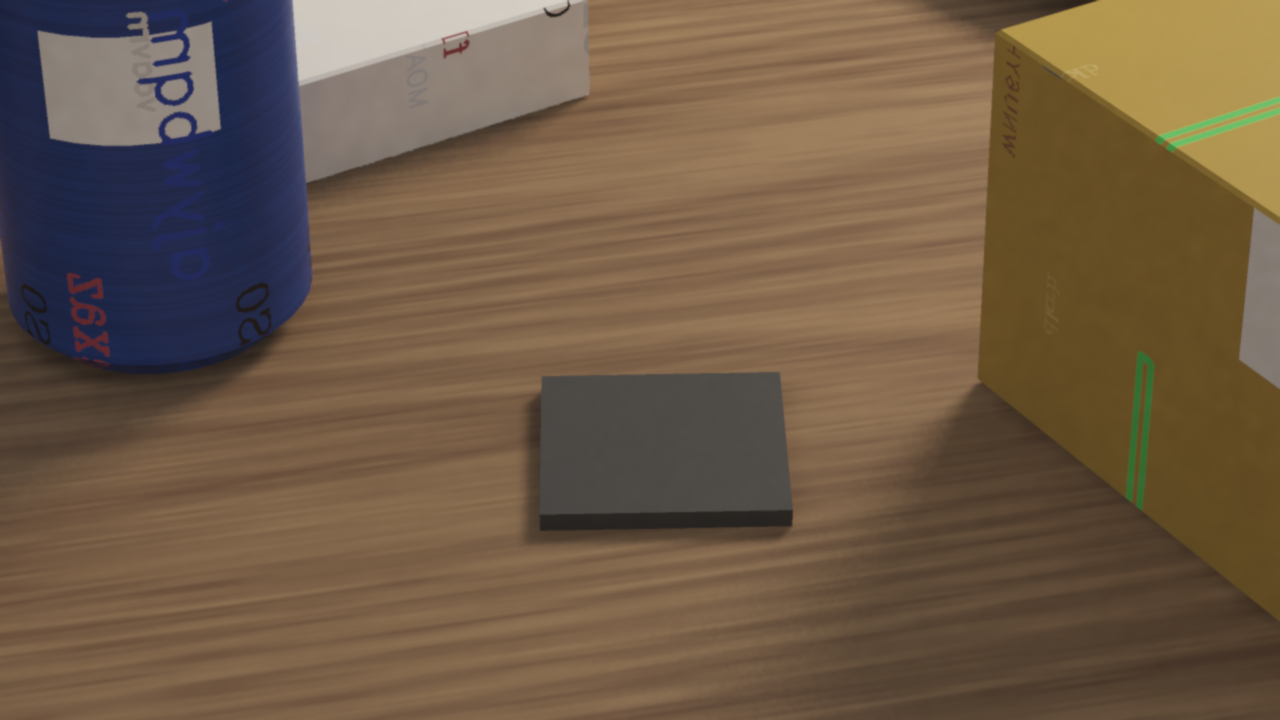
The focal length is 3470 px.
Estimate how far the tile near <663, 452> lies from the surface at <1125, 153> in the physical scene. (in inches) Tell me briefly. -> My estimate is 4.2 inches.
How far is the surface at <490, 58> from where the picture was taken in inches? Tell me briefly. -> Its depth is about 30.4 inches.
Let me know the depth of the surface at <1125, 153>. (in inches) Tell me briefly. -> Its depth is about 24.6 inches.
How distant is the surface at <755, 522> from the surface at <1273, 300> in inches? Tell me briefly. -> Around 4.3 inches, point to point.
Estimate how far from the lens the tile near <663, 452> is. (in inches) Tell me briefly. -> Estimated at 26.2 inches.
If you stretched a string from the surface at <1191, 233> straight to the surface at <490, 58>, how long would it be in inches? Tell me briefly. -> About 8.3 inches apart.
